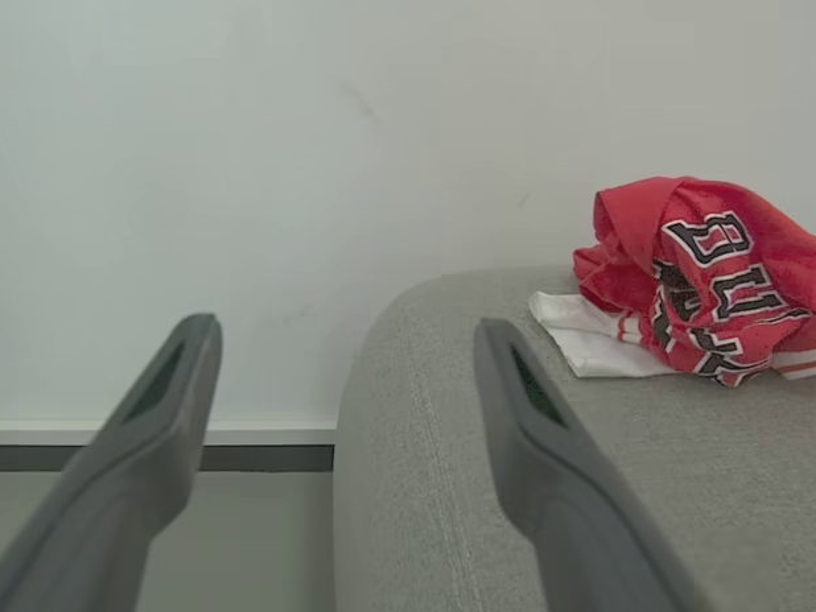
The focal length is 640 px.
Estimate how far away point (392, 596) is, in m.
0.30
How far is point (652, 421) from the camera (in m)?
0.32
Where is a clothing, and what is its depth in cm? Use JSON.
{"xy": [717, 286], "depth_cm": 31.1}
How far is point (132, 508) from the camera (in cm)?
7.8
